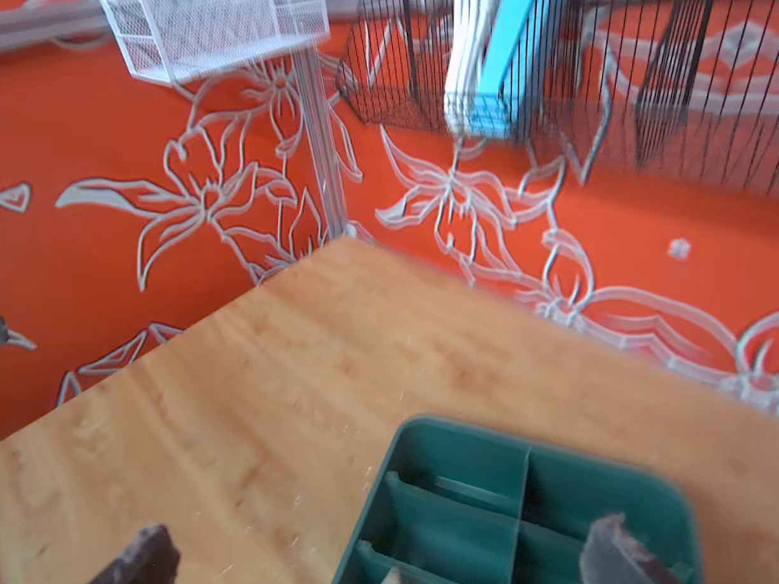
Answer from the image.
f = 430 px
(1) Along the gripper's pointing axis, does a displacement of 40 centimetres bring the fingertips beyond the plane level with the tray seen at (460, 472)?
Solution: Yes
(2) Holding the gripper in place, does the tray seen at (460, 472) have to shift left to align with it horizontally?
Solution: Yes
